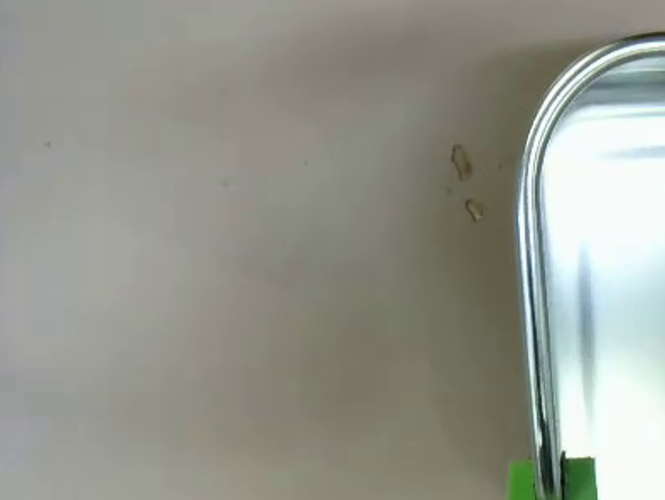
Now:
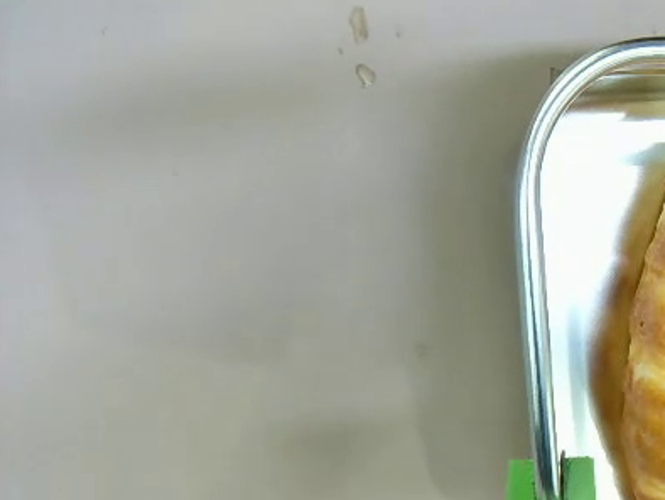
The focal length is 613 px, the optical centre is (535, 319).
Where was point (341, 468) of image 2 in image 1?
out of view
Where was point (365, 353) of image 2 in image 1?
[498, 437]
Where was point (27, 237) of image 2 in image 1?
[200, 359]
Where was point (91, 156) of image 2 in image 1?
[245, 295]
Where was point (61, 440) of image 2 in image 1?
out of view
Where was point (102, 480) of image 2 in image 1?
out of view
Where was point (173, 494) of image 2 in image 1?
out of view
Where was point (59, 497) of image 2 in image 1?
out of view
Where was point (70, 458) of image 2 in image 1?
out of view
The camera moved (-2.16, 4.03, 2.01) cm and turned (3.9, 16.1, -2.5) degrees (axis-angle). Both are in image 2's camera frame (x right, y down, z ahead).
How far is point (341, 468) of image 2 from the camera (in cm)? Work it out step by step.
In image 1: out of view, so can't triangulate
Estimated depth: about 17.0 cm
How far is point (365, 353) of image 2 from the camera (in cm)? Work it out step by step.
In image 1: (498, 437)
Lens distortion: small
Without the rotation = (498, 437) rotated by (-3.9, -16.1, 2.5) degrees = (308, 484)
Shift in y = 484 - 353 = 131 px
Pixels from centre = 484 - 319 = 165 px
Depth = (focal length * move down - pixels from centre * move ahead) / shift = (613 * 4.03 - 165 * 2.01) / 131 = (2470.39 - 331.65) / 131 = 2138.74 / 131 = 16.3 cm
